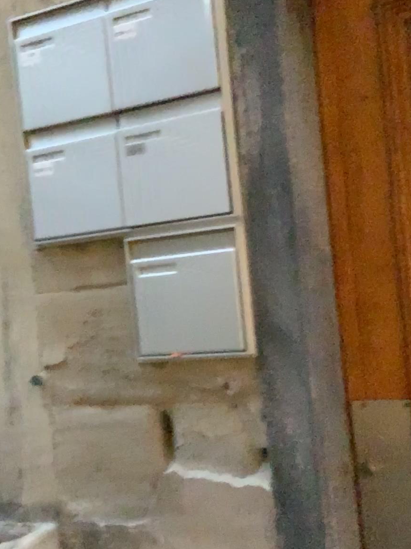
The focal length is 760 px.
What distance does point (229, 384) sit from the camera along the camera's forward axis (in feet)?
6.30

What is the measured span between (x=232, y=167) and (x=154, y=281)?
353 millimetres

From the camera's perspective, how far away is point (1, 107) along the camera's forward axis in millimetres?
2180

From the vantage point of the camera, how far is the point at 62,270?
6.99 feet

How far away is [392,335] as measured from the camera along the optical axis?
1953 millimetres

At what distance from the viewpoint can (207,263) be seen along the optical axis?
6.22 feet

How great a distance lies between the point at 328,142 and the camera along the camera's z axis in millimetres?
2011

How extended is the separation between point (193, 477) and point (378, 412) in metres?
0.50

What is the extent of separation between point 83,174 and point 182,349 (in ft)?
1.81

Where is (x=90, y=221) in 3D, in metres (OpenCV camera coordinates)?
(-0.31, -0.14, 2.02)

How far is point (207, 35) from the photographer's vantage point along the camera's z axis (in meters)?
1.89

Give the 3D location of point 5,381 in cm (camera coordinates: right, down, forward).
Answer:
(-59, 31, 220)

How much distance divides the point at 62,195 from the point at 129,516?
35.4 inches

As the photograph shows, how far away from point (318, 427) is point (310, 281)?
35 centimetres

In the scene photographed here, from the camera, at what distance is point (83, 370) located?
2100 millimetres

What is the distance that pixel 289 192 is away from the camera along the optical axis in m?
1.83

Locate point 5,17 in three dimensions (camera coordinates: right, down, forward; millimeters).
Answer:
(-582, -743, 2217)
